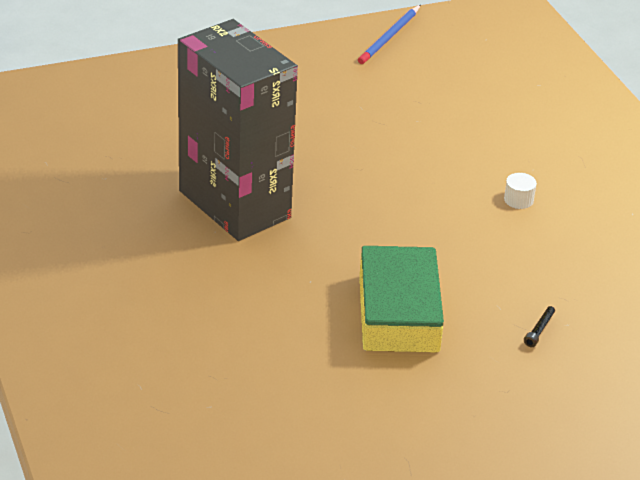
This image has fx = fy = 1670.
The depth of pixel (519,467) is 1.3 m.
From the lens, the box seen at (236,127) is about 1.5 m away.
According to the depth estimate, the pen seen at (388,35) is 1.8 m from the camera.
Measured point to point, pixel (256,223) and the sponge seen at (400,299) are 0.2 m apart.
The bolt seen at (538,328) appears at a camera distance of 1.4 m.
